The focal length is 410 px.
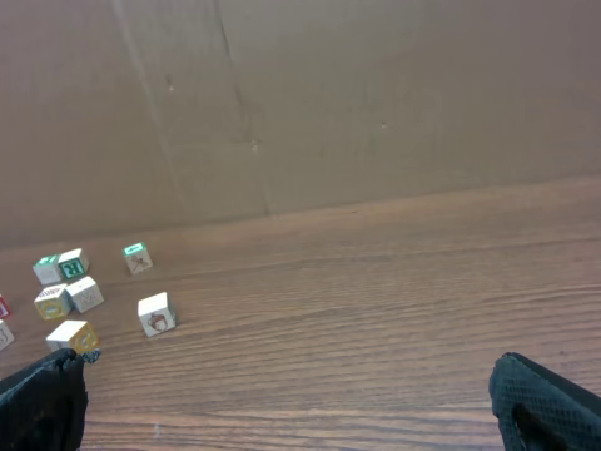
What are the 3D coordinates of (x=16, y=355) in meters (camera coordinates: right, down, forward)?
(-0.312, 0.143, 0.441)

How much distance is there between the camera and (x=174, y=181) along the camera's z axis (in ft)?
2.150

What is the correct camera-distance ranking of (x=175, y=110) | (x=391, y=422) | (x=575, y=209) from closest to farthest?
(x=391, y=422), (x=575, y=209), (x=175, y=110)

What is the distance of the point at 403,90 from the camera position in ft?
1.787

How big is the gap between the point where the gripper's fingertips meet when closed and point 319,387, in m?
0.245

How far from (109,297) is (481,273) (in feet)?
1.452

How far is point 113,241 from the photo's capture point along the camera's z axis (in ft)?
2.262

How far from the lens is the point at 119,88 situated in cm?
59.6

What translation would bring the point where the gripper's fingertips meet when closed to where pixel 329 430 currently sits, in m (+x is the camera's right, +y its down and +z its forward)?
(0.021, 0.110, 0.190)

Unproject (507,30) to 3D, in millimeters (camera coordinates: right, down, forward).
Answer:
(254, -239, 495)

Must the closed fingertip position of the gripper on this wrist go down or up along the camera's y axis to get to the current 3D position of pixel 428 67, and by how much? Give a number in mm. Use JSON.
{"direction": "up", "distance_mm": 240}

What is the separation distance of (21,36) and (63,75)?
0.073 metres

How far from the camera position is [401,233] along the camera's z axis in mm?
516

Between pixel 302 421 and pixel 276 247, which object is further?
pixel 276 247

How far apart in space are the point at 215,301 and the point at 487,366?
0.928ft

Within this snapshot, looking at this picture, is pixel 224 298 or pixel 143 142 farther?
pixel 143 142

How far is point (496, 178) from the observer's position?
0.582 m

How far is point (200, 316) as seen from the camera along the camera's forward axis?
44.0cm

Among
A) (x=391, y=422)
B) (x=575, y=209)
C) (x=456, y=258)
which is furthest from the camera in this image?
(x=575, y=209)

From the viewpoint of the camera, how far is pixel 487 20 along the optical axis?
0.493 meters

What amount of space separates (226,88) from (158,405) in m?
0.418

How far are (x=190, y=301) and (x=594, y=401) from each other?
0.440 m

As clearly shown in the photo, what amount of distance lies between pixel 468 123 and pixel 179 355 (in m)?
0.465

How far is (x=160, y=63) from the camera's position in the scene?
1.866 ft

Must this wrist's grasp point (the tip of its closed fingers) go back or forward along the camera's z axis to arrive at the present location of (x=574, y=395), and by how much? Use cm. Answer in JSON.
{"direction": "back", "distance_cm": 2.1}

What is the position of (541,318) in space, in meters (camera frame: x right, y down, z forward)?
(0.202, 0.078, 0.339)

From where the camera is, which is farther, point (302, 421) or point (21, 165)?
point (21, 165)
